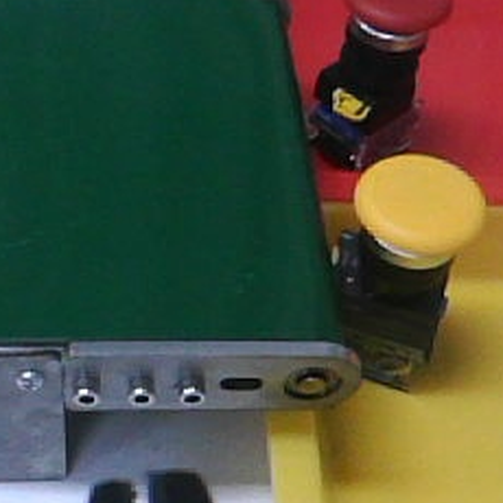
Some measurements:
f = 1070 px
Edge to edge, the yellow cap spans 4 centimeters.
